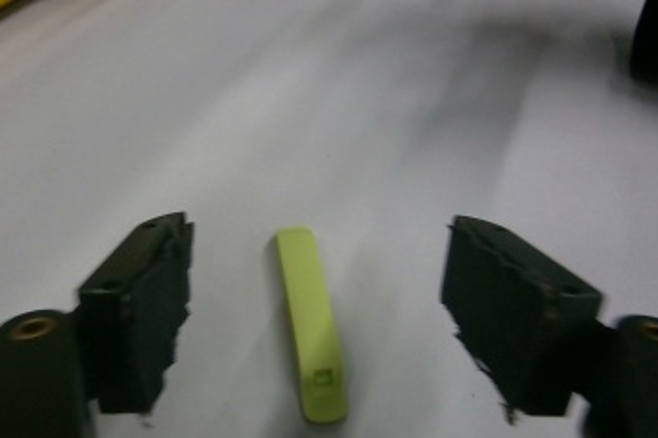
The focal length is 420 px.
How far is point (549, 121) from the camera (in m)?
0.207
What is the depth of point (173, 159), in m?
0.177
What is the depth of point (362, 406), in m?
0.128
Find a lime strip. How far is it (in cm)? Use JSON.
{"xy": [310, 318], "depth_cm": 13.1}
